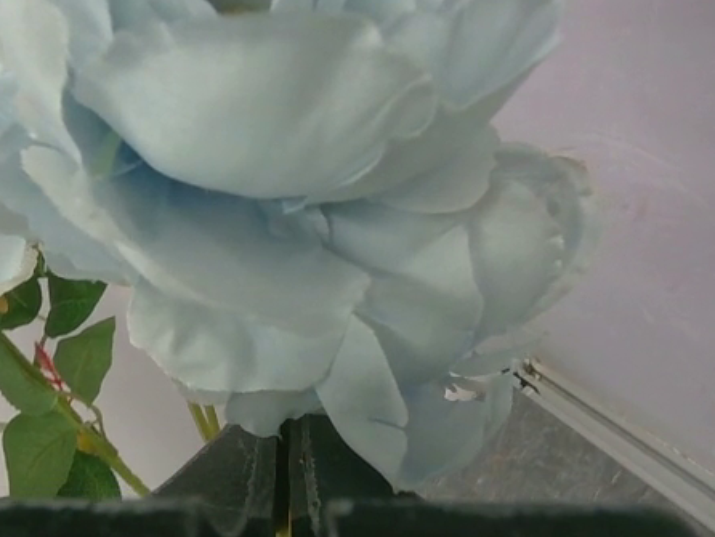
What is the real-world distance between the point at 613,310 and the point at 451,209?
0.449 metres

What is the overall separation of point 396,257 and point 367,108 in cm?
2.1

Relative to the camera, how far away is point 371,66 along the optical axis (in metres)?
0.070

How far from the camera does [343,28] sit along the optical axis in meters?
0.068

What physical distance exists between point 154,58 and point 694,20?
0.878ft

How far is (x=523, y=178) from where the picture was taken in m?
0.093

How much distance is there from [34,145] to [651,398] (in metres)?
0.564

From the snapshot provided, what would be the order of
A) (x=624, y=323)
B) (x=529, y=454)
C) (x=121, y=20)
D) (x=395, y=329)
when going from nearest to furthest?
(x=121, y=20), (x=395, y=329), (x=624, y=323), (x=529, y=454)

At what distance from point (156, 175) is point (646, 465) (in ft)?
1.940

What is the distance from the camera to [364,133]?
2.89 inches

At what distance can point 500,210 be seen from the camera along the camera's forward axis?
3.50 inches

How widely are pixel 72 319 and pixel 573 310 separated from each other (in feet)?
1.410

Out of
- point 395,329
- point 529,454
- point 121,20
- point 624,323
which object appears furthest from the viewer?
point 529,454

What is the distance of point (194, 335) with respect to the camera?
0.263 feet

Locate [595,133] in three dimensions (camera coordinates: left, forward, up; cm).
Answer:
(-13.1, 36.5, 7.4)

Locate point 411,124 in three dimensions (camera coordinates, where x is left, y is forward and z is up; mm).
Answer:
(-6, 75, 17)

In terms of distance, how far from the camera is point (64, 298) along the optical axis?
230 mm

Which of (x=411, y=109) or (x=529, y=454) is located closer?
(x=411, y=109)

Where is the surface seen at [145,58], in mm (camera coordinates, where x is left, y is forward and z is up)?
(23, 67, 23)

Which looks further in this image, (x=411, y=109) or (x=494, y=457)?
(x=494, y=457)

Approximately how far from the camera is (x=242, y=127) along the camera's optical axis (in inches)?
2.75

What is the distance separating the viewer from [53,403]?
0.227 meters

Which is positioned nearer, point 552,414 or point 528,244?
point 528,244
